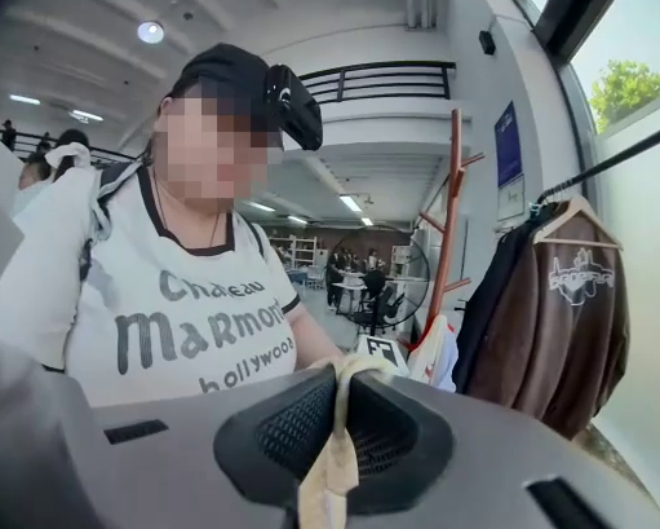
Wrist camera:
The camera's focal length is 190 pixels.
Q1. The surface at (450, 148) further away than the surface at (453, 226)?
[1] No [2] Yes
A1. [2] Yes

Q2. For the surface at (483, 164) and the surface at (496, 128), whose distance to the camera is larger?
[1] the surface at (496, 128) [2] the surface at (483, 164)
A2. [2] the surface at (483, 164)

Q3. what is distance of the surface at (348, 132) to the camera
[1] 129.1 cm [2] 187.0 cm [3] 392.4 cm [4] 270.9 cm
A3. [2] 187.0 cm

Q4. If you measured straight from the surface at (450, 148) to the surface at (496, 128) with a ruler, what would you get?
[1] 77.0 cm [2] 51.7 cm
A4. [1] 77.0 cm

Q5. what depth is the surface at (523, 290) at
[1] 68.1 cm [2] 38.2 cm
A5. [2] 38.2 cm

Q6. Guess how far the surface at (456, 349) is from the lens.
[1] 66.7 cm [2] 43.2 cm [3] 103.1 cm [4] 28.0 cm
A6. [2] 43.2 cm

